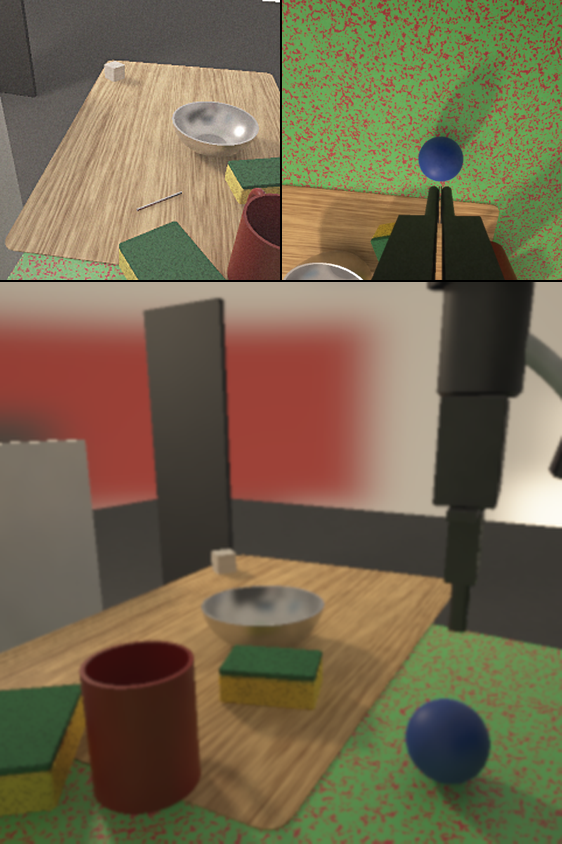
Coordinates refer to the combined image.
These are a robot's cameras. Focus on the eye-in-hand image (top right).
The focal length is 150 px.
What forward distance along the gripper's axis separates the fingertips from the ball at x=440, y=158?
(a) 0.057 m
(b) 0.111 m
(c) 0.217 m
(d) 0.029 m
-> a
